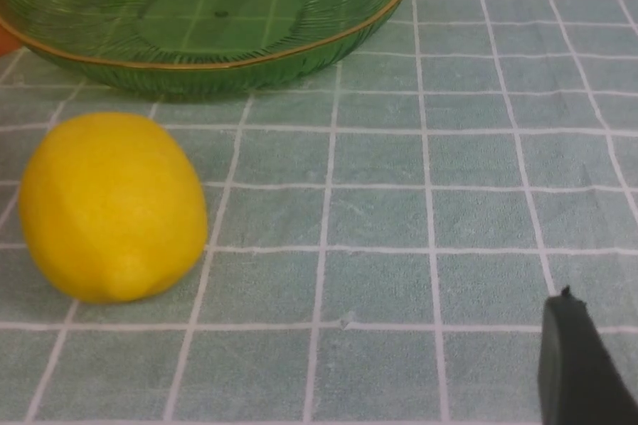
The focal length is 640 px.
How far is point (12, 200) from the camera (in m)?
0.303
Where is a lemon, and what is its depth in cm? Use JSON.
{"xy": [111, 196], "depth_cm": 23.2}
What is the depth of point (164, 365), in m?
0.240
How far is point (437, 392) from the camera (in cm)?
23.4
